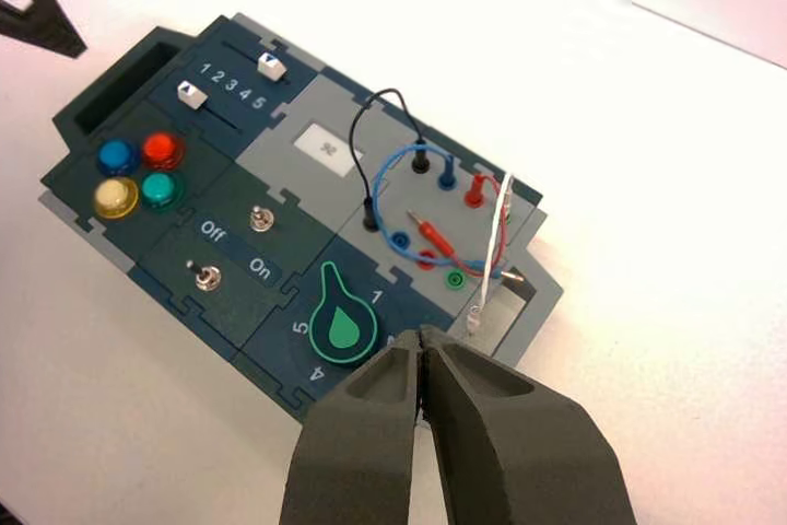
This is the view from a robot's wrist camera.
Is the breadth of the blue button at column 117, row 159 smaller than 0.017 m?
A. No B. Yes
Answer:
A
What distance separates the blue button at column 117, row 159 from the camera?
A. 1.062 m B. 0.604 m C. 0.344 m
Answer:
C
